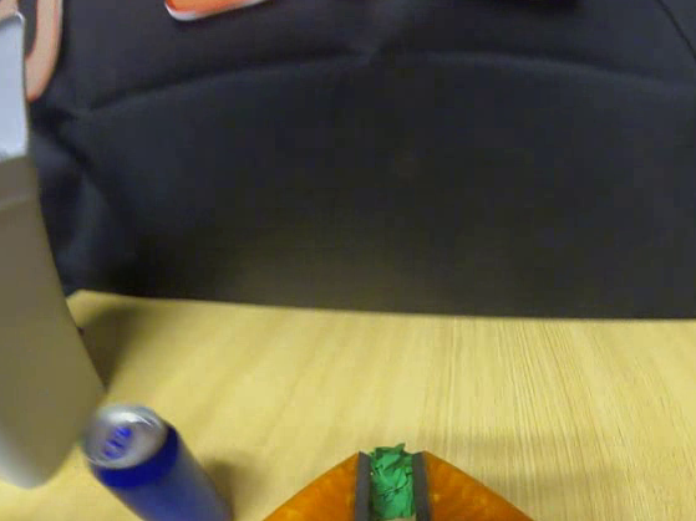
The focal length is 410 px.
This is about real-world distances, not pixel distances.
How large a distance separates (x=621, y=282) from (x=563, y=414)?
194mm

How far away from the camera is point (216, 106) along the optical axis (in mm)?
351

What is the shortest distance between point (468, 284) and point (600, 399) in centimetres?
19.6

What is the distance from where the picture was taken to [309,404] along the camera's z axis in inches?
12.77

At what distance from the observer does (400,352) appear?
15.38 inches

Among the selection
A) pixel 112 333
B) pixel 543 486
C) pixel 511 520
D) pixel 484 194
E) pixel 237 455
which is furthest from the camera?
pixel 112 333

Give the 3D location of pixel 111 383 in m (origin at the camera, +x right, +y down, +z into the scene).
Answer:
(-0.256, 0.143, 0.355)

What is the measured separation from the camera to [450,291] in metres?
0.427

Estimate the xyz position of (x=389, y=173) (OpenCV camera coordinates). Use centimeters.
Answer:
(3.7, -9.1, 35.8)

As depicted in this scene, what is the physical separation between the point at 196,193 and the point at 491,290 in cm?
34.6

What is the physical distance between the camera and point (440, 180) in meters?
0.352

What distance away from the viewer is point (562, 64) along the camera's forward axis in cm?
26.1

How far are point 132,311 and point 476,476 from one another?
19.60 inches

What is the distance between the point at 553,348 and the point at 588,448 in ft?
0.489

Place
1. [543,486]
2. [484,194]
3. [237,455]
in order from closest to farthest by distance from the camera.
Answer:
[543,486]
[237,455]
[484,194]

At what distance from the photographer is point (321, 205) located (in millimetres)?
393

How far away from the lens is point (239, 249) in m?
0.451

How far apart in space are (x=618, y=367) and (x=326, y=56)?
437mm

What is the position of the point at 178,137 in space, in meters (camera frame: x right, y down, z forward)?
(-0.179, -0.149, 0.378)

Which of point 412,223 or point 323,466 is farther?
point 412,223

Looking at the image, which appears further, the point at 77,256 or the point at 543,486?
the point at 77,256

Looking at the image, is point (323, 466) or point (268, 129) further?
point (268, 129)

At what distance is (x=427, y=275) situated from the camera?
41.9 cm
